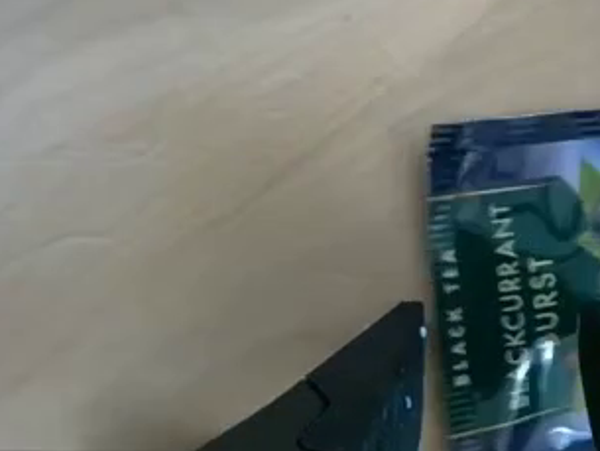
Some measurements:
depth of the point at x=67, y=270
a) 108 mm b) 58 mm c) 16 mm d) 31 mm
a
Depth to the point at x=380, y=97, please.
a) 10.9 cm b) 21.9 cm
a
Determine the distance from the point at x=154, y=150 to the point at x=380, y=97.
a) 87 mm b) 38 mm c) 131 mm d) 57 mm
b
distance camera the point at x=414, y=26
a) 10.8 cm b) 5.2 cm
a
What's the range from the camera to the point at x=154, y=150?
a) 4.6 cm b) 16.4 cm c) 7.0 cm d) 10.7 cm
d
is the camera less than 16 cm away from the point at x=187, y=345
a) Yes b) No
a
